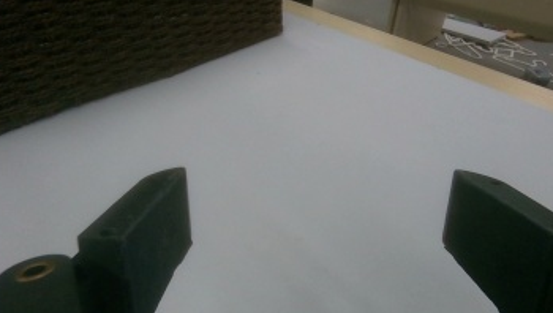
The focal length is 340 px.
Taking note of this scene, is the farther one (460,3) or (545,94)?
(460,3)

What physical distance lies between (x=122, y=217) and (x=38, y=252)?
7.95 inches

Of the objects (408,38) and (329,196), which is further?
(408,38)

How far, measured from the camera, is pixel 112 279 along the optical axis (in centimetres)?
6.7

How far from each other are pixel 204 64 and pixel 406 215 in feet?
0.992

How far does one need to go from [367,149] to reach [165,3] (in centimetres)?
25.9

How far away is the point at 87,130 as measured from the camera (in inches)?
12.82

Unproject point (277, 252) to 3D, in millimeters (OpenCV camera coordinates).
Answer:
(1, 63, 224)

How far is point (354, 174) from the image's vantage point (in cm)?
27.9

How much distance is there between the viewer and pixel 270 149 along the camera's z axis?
0.304 metres

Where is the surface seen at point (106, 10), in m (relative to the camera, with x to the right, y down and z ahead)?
(-0.162, -0.140, 0.334)

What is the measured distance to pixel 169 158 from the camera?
295 millimetres

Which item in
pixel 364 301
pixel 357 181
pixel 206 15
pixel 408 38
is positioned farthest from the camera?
pixel 408 38

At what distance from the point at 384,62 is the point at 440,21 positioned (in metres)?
1.939

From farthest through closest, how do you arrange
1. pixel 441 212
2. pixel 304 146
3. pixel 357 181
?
pixel 304 146
pixel 357 181
pixel 441 212

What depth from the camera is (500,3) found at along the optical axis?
1.369m

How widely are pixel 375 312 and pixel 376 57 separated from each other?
0.335 metres

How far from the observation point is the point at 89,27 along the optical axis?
33.0cm

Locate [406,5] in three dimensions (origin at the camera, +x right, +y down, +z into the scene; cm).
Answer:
(64.6, -74.7, 168.9)

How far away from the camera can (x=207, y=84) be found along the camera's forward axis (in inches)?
15.29

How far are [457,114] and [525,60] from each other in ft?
6.586

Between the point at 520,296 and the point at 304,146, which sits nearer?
the point at 520,296

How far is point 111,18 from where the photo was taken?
13.35 inches
